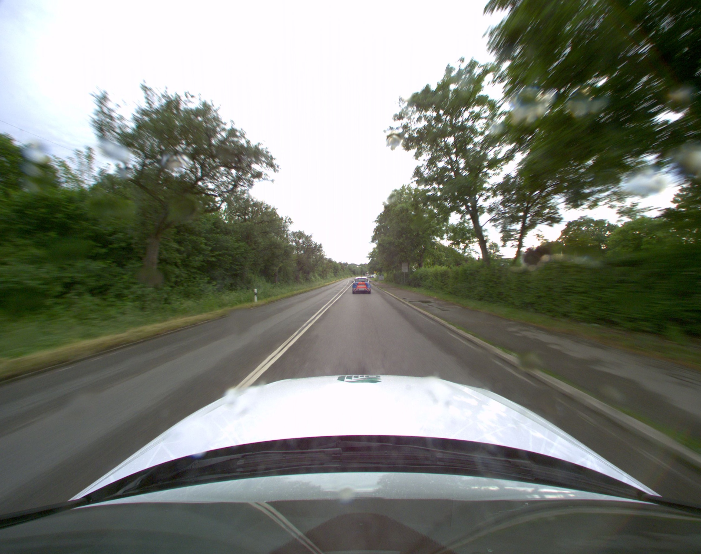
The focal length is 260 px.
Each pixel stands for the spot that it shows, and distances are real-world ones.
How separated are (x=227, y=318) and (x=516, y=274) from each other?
11.9 metres

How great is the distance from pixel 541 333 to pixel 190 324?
1058 cm

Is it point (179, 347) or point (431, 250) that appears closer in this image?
point (179, 347)

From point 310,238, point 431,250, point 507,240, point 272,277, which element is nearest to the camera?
point 507,240

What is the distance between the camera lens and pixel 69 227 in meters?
11.1

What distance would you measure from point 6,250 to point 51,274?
2003 mm

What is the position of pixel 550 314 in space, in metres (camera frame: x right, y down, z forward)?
(6.52, 1.28, 8.76)

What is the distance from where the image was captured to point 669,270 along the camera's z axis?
5265 mm

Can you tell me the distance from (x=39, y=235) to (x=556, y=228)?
22.2 metres

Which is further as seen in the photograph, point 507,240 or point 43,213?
point 507,240

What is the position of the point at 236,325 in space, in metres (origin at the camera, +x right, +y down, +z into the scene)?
(-3.92, 1.64, 8.66)

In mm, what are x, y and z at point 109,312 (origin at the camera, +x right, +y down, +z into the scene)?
(-9109, 1352, 9730)

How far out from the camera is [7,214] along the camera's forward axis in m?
10.4

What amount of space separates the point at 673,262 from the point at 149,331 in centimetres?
1259

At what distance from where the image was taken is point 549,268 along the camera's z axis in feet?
28.9

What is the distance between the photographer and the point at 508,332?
6.45 metres

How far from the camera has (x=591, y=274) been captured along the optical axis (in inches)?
280

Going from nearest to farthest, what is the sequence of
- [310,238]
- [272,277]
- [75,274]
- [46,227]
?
1. [75,274]
2. [46,227]
3. [272,277]
4. [310,238]

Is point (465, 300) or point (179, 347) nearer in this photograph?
point (179, 347)

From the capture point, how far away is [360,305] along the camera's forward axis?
1309 centimetres

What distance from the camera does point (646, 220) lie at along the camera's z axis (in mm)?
6721

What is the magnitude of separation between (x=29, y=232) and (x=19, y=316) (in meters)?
5.38

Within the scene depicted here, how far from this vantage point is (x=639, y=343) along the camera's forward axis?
4.95 m
